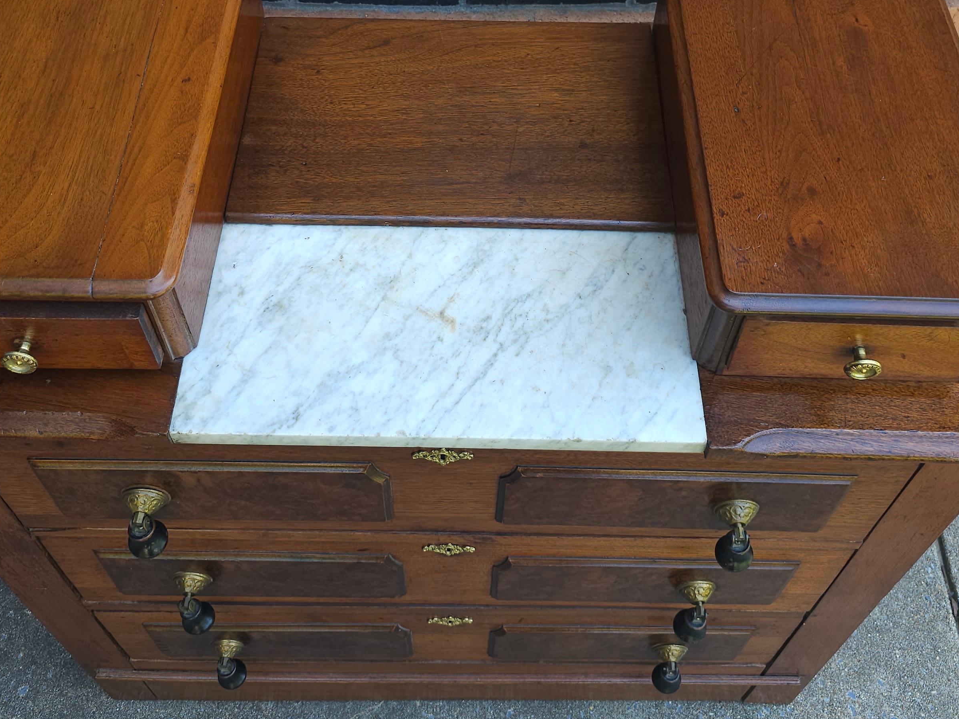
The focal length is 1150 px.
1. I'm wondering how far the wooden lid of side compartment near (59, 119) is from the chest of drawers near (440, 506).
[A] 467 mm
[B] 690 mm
A
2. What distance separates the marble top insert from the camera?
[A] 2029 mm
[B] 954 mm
B
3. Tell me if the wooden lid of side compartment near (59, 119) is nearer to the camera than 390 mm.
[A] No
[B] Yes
A
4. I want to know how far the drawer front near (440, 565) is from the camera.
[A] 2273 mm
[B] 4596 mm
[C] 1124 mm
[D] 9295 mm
C
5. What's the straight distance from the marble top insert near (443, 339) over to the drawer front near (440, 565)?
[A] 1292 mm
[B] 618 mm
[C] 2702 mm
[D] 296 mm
D
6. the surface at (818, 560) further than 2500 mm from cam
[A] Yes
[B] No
B
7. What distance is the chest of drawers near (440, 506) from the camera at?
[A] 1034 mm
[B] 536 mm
A
